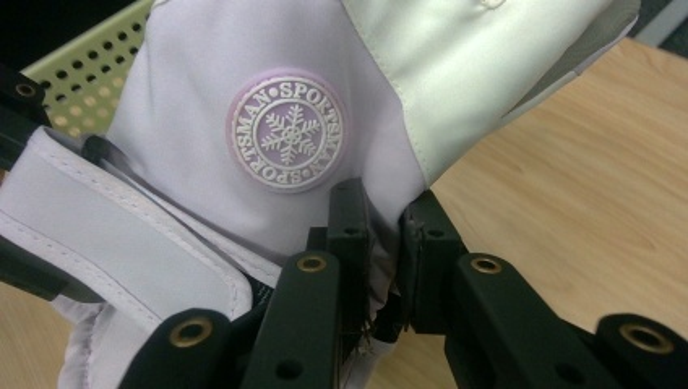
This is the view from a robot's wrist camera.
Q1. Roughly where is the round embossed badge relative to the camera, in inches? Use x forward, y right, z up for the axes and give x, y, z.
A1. (3.6, -0.6, 0.7)

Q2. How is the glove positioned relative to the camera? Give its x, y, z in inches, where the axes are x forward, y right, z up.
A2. (3.5, -0.5, 1.0)

